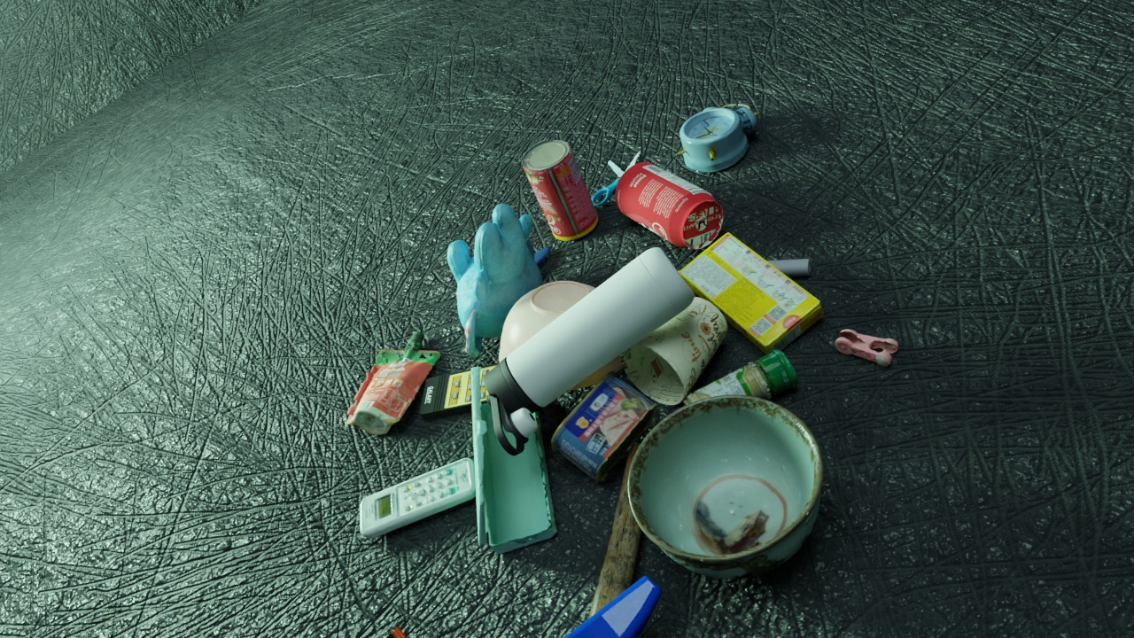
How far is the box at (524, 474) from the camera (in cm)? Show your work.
Edges: (484, 370), (500, 553)
Physical size: about 18.7 cm
Size in the image = sqrt((500 - 484)^2 + (553 - 370)^2) = 184 px
Focal length: about 810 px
Depth = focal length * physical size / size in the image = 810 * 18.7 / 184 = 82.3 cm
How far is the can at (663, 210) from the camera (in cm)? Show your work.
Edges: (618, 177), (717, 236)
Physical size: about 14.4 cm
Size in the image = sqrt((717 - 618)^2 + (236 - 177)^2) = 115 px
Depth = focal length * physical size / size in the image = 810 * 14.4 / 115 = 101.4 cm
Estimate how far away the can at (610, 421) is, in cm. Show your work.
Edges: (633, 387), (573, 464)
Physical size: about 9.7 cm
Size in the image = sqrt((633 - 573)^2 + (464 - 387)^2) = 98 px
Depth = focal length * physical size / size in the image = 810 * 9.7 / 98 = 80.2 cm
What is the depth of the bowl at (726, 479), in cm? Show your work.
Edges: (628, 485), (822, 485)
Physical size: about 16.5 cm
Size in the image = 822 - 628 = 194 px
Depth = focal length * physical size / size in the image = 810 * 16.5 / 194 = 68.9 cm
